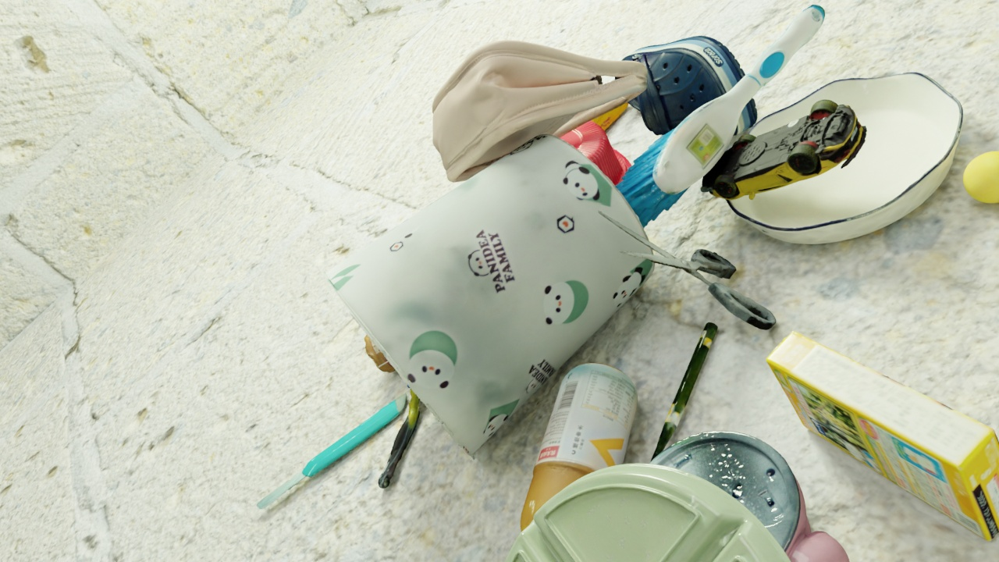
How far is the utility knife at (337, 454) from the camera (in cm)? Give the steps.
Edges: (257, 507), (407, 400)
Actual size across the line of sight: about 21.4 cm
Apparent size = sqrt((407 - 257)^2 + (507 - 400)^2) = 184 px
Focal length: about 720 px
Distance from the camera = focal length * actual size / apparent size = 720 * 21.4 / 184 = 83.7 cm
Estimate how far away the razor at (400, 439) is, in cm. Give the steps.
Edges: (417, 396), (384, 489)
Actual size across the line of sight: about 10.7 cm
Apparent size = sqrt((417 - 384)^2 + (489 - 396)^2) = 99 px
Distance from the camera = focal length * actual size / apparent size = 720 * 10.7 / 99 = 77.8 cm
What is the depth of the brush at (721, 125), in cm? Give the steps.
Edges: (626, 199), (824, 18)
Actual size across the line of sight: about 27.0 cm
Apparent size = sqrt((824 - 626)^2 + (199 - 18)^2) = 268 px
Distance from the camera = focal length * actual size / apparent size = 720 * 27.0 / 268 = 72.5 cm
